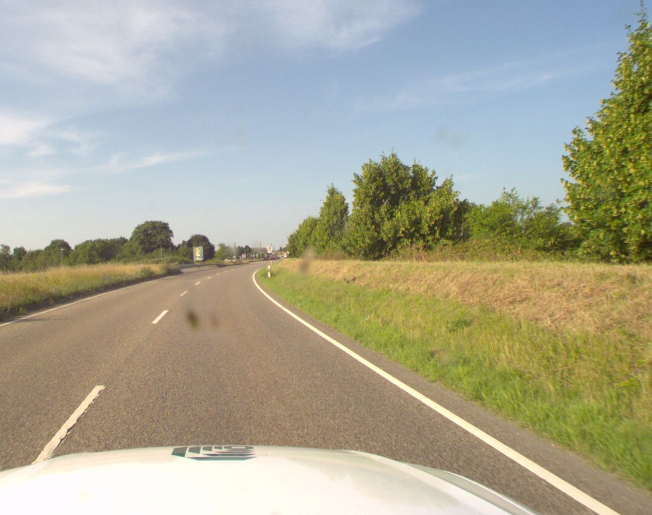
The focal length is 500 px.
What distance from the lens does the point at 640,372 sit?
18.2 feet

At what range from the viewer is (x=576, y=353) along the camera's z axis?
20.8ft

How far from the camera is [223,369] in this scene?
6.77 meters

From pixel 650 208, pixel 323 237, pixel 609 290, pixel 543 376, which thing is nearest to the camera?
pixel 543 376

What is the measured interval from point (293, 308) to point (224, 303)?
274cm

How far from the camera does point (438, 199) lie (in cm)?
2439

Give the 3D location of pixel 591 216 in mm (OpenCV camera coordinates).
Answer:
(4511, -723, 10370)

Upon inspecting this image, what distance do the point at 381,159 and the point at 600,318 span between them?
19.5 metres

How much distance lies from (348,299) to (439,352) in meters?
7.27

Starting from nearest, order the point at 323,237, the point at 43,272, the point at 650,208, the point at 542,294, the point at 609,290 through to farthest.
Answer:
the point at 609,290 < the point at 542,294 < the point at 650,208 < the point at 43,272 < the point at 323,237

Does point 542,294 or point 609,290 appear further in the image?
point 542,294

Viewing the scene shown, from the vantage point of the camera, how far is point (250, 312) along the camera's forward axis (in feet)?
46.3

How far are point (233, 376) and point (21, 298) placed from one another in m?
10.8

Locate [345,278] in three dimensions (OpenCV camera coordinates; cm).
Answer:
(45, 68, 1713)

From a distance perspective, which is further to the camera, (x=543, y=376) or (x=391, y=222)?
(x=391, y=222)

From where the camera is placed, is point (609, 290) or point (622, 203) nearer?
point (609, 290)

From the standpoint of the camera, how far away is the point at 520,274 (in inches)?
381

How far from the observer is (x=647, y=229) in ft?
31.5

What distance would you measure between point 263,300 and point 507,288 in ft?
33.3

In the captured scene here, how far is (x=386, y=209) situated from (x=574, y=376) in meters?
19.5

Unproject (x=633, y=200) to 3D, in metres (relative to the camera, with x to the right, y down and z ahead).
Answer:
(4.87, -0.94, 9.81)

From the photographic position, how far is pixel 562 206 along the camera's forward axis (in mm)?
11576

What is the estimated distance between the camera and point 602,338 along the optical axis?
640 cm
